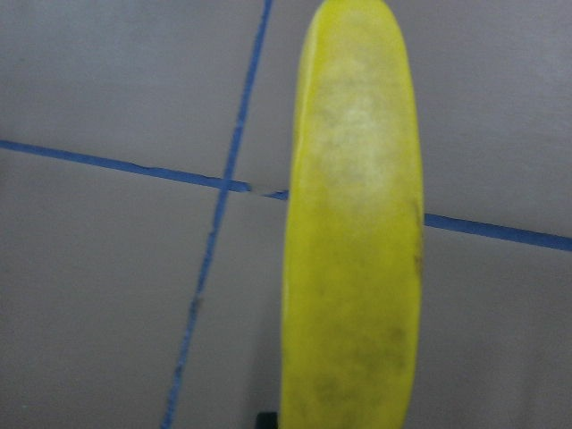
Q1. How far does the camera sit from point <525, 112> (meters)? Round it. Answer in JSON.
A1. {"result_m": 0.33}

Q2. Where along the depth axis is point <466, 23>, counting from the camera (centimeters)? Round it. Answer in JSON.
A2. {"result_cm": 36}

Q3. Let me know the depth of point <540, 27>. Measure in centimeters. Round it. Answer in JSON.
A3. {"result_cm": 34}

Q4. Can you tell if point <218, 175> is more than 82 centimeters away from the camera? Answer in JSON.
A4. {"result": false}

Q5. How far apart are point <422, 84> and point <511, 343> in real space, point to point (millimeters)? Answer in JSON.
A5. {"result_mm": 220}

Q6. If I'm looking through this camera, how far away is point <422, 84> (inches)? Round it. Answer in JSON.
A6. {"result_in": 14}

